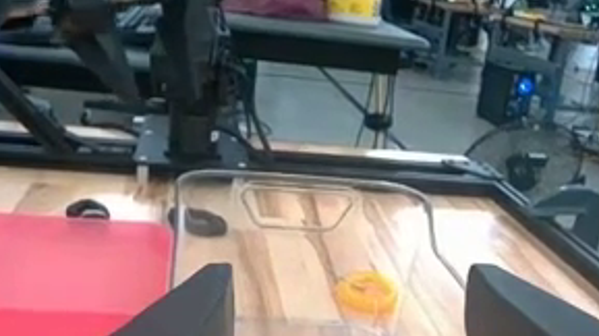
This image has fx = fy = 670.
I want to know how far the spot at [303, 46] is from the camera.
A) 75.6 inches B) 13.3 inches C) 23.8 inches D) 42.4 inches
D

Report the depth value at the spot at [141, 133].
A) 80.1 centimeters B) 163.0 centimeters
A

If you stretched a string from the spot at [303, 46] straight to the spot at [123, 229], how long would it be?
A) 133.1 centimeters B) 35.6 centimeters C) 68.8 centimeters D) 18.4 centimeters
C

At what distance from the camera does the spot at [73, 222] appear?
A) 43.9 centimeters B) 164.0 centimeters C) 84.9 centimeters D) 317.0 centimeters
A

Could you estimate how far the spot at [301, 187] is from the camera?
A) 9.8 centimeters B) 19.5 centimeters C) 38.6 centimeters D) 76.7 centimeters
D

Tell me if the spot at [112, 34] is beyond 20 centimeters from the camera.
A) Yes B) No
A

